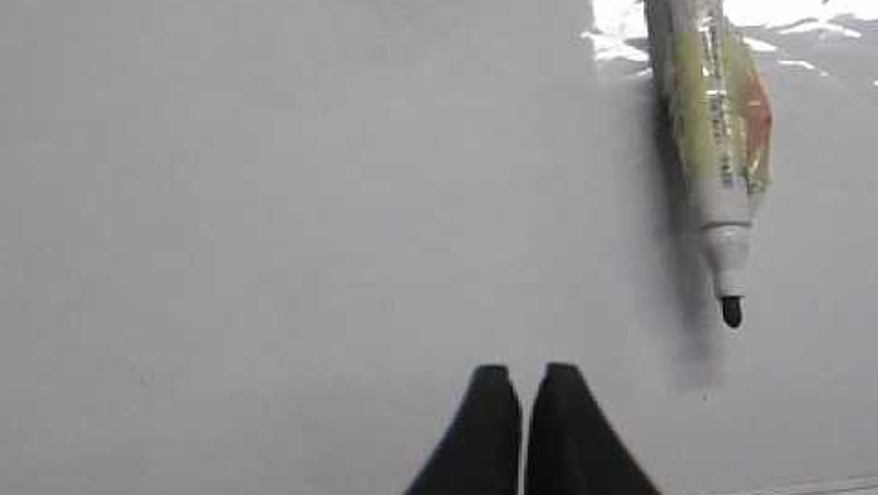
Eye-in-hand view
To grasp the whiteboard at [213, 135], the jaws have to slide left.
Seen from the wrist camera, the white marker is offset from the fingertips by 5.1 cm to the right.
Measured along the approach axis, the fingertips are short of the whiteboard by 16.3 cm.
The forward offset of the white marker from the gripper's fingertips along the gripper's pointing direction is 13.5 cm.
